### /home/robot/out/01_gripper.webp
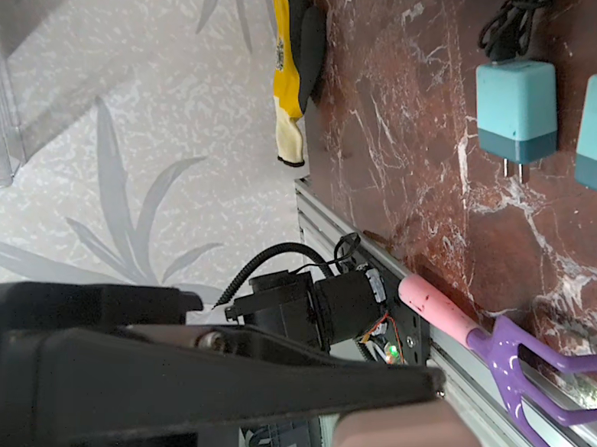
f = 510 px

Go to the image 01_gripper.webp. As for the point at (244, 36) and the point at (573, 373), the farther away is the point at (244, 36).
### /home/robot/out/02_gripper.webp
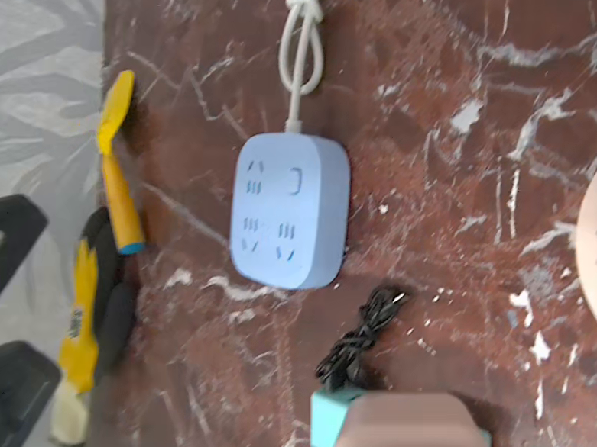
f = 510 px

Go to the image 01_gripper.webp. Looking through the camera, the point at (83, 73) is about 72.1 cm away.
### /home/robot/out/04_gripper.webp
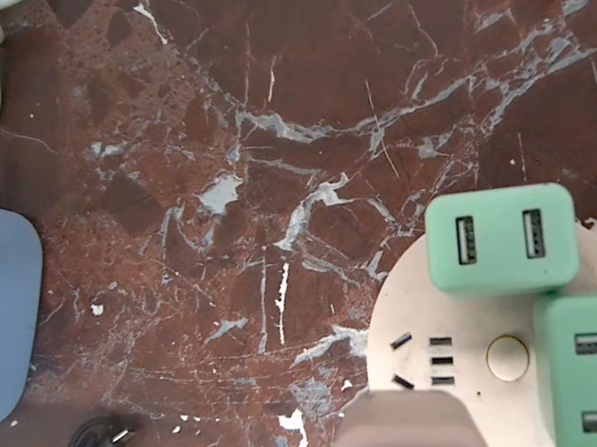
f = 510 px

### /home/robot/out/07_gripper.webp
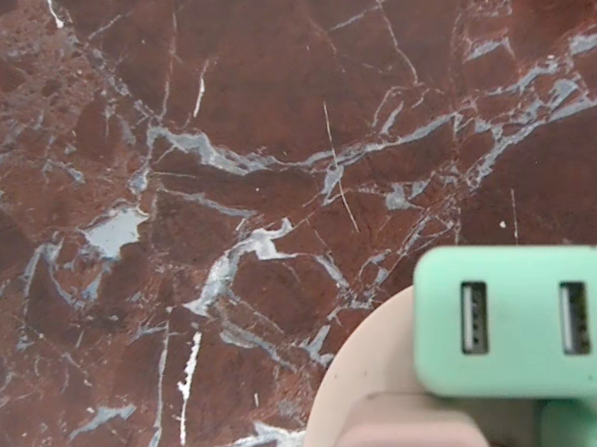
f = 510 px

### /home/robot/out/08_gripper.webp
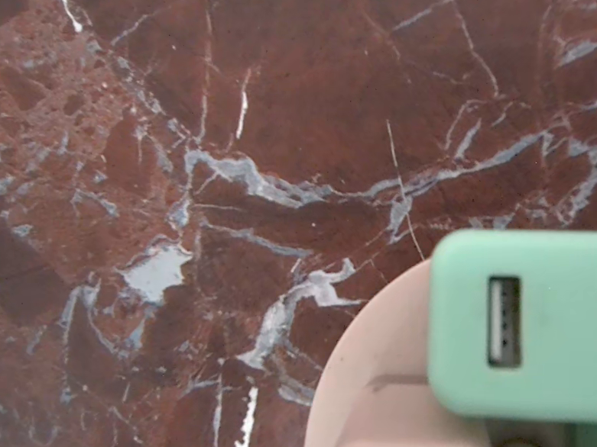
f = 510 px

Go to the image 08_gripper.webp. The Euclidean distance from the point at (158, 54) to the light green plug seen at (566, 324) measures 14.8 cm.
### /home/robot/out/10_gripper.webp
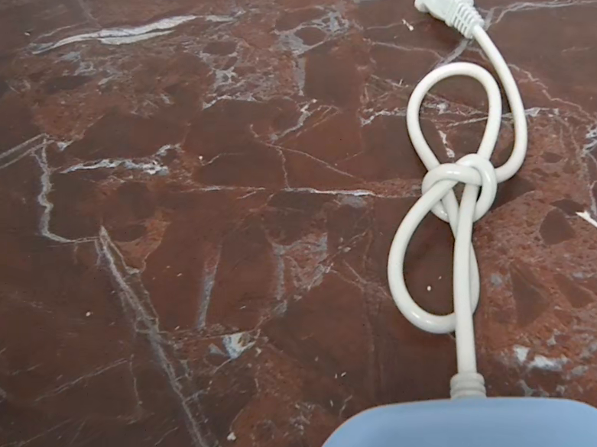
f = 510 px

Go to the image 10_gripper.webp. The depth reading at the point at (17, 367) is 22.7 cm.
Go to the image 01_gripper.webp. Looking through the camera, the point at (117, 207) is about 77.8 cm away.
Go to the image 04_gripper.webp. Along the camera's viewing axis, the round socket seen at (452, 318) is 17.6 cm out.
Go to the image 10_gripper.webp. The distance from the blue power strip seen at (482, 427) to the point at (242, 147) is 18.1 cm.
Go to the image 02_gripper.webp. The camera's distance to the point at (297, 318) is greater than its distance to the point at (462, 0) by 10.8 cm.
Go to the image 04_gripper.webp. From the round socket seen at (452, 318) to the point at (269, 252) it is 9.2 cm.
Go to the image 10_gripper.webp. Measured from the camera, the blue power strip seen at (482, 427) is 13.2 cm away.
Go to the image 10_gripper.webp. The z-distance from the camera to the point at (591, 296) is 18.3 cm.
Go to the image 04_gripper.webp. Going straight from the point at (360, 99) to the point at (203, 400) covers 14.2 cm.
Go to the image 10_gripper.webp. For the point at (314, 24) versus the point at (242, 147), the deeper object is the point at (314, 24).
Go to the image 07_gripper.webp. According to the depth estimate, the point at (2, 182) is 20.7 cm from the camera.
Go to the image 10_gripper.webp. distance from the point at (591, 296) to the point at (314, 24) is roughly 22.3 cm
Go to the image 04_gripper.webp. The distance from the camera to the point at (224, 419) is 23.7 cm.
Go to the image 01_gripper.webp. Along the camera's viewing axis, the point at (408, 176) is 43.5 cm out.
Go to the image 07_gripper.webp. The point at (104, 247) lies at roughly 19.4 cm from the camera.
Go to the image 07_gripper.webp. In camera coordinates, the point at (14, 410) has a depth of 19.2 cm.
